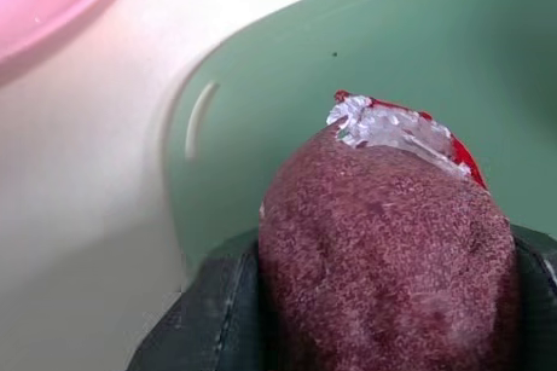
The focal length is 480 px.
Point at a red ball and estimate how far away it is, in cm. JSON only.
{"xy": [390, 297], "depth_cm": 6.9}
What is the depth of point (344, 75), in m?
0.150
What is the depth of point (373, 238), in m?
0.072
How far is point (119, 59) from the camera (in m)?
0.139
